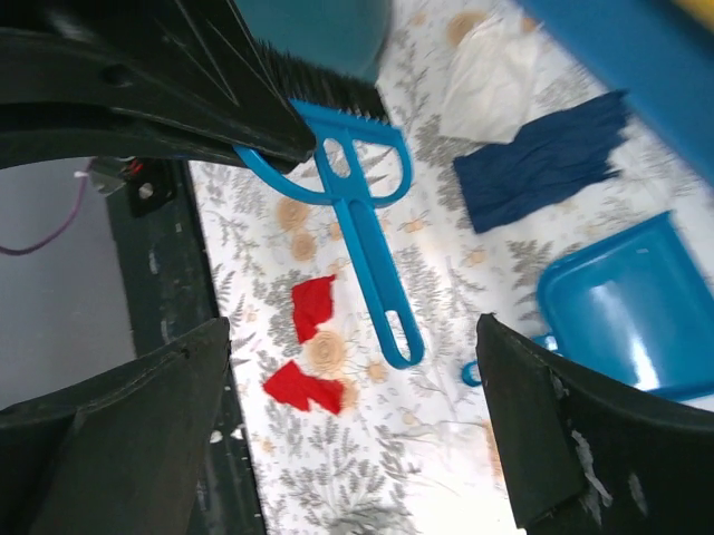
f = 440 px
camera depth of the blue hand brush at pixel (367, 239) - 19.0 cm
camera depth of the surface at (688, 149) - 31.2 cm
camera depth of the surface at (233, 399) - 45.4 cm
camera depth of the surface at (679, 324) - 30.6 cm
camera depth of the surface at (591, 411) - 7.7 cm
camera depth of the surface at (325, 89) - 20.0 cm
